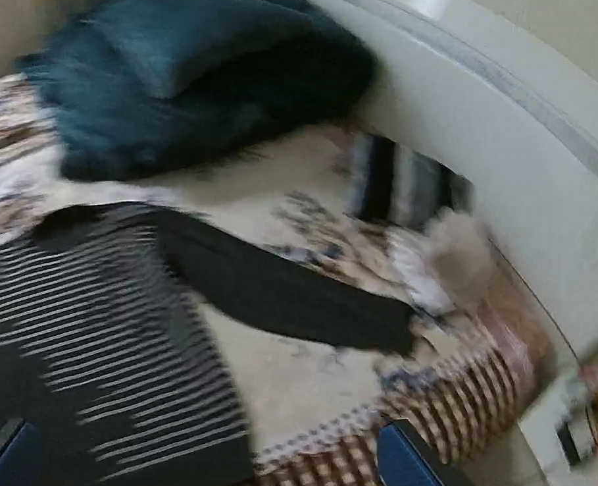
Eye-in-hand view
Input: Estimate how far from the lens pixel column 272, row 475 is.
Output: 53.7 centimetres.
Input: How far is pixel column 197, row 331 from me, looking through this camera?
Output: 67.5 centimetres.
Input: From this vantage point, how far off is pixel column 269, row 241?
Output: 80.8 centimetres.
